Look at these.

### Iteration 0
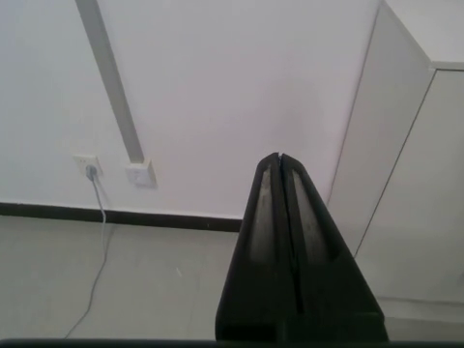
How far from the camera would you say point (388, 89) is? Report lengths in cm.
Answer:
approx. 55.2 cm
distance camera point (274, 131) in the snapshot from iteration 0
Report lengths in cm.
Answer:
approx. 87.1 cm
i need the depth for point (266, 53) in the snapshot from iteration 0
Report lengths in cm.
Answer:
approx. 73.0 cm

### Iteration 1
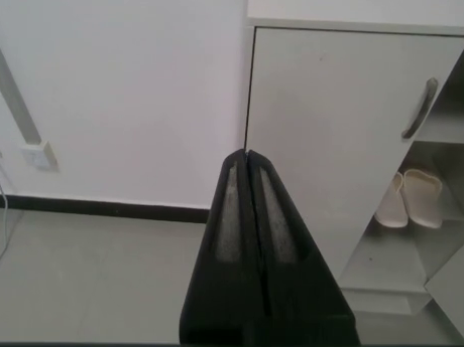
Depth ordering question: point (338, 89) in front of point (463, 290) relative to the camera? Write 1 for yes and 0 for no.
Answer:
1
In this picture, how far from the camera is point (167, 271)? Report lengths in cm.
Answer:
approx. 106.2 cm
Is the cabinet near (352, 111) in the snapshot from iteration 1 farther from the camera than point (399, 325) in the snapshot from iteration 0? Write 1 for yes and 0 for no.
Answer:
0

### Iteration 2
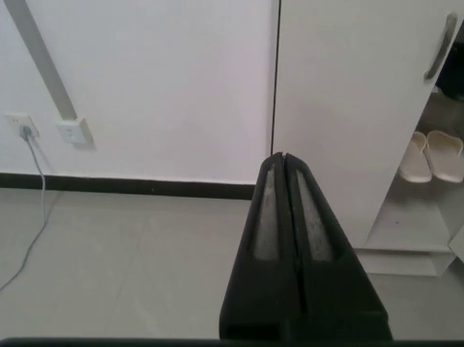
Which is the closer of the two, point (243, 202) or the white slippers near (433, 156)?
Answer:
the white slippers near (433, 156)
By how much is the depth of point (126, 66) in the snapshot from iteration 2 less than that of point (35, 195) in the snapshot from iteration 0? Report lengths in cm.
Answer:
31.6 cm
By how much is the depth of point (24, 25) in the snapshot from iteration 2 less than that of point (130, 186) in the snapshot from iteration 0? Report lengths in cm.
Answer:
27.1 cm
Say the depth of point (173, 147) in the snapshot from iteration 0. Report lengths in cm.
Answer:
approx. 96.0 cm
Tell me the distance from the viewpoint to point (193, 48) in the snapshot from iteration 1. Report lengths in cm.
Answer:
approx. 76.3 cm
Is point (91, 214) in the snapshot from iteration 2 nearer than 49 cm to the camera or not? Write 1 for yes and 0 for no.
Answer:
0
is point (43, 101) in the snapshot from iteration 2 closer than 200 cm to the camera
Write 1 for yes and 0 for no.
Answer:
1
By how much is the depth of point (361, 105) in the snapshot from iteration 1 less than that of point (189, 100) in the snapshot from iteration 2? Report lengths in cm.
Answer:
43.7 cm
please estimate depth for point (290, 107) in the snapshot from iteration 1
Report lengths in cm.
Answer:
approx. 50.3 cm
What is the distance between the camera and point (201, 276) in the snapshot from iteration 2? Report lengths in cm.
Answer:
approx. 99.0 cm
